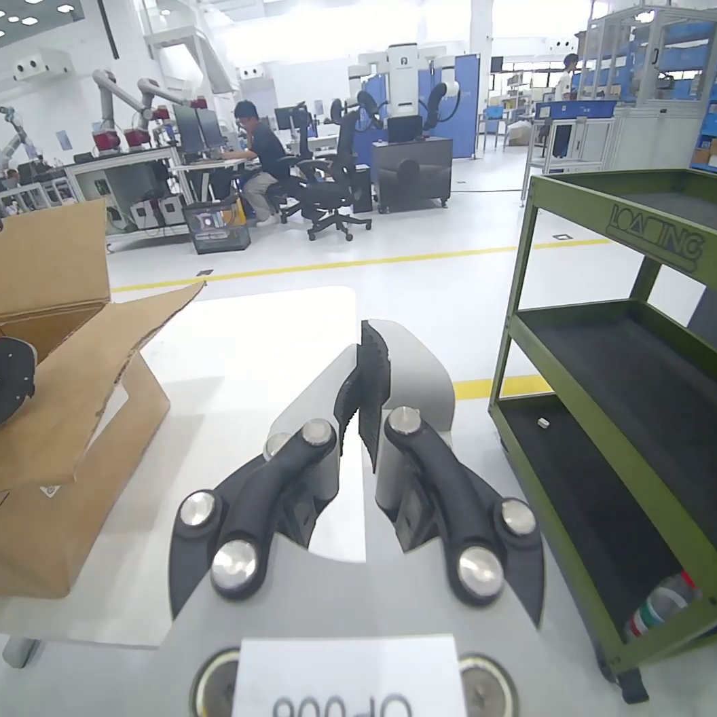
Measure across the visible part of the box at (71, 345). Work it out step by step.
Physical size ~ 36.7 cm
Edges: (71, 205), (71, 585)
Size in pixels = 585 - 205 = 380 px
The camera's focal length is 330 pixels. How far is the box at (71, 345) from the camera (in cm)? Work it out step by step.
Depth = focal length * physical size / size in pixels = 330 * 36.7 / 380 = 31.9 cm
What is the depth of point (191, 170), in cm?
299.2
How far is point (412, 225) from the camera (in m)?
3.040
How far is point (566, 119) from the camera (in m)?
2.570
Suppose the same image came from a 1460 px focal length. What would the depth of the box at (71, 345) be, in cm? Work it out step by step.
Depth = focal length * physical size / size in pixels = 1460 * 36.7 / 380 = 141.0 cm
